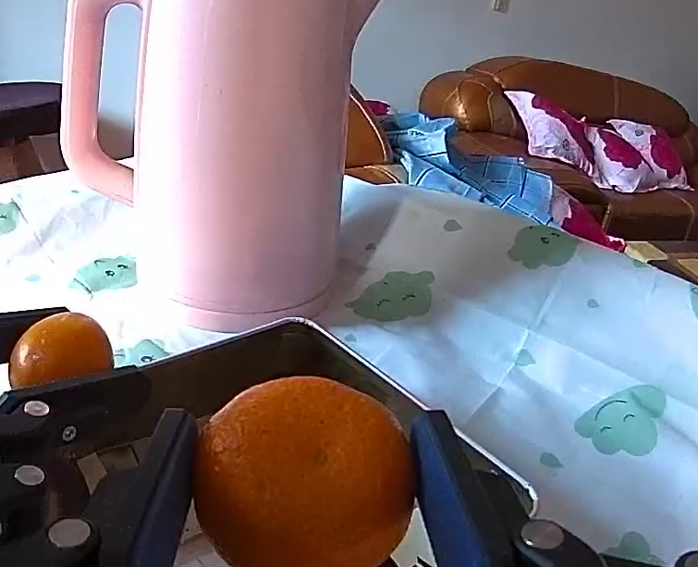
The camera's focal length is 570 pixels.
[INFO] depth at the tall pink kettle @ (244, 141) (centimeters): 29.4
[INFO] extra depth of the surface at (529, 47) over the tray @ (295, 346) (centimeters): 247.5
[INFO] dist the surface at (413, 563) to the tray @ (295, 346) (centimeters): 12.0
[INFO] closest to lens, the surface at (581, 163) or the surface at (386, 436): surface at (386, 436)
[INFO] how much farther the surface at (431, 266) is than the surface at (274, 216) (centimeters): 7.9
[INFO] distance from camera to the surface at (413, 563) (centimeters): 20.7
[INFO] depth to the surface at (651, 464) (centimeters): 27.4
